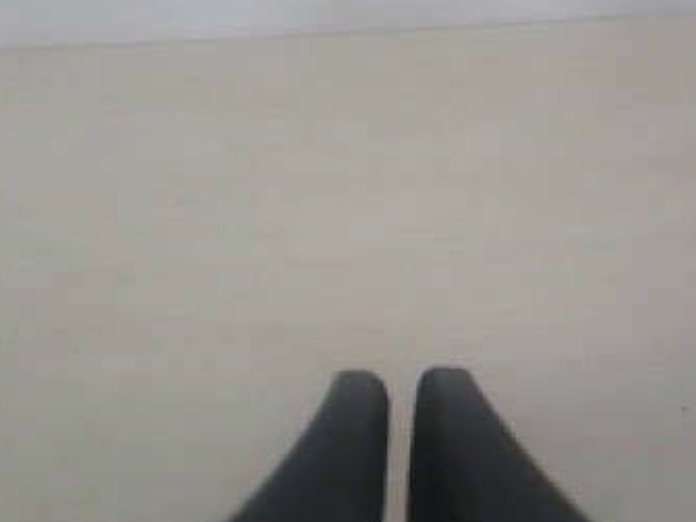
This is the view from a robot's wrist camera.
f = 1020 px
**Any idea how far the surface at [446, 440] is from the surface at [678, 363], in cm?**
32.1 cm

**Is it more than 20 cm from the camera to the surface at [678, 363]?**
yes

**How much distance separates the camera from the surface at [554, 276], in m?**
0.444 m

